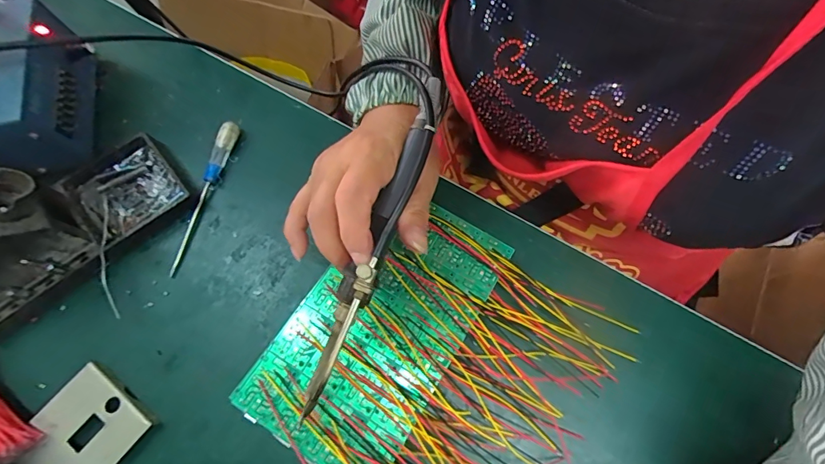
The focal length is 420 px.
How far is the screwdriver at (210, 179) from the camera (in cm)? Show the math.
Opposite edges: (228, 120), (174, 275)
Real span across the view ~ 12.8 cm
Apparent span = sqrt((228 - 174)**2 + (275 - 120)**2) = 164 px
Depth = focal length * real span / apparent span = 420 * 12.8 / 164 = 32.8 cm
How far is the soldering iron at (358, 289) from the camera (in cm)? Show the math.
Opposite edges: (427, 123), (302, 416)
Real span across the view ~ 17.7 cm
Apparent span = sqrt((427 - 302)**2 + (416 - 123)**2) = 319 px
Depth = focal length * real span / apparent span = 420 * 17.7 / 319 = 23.3 cm
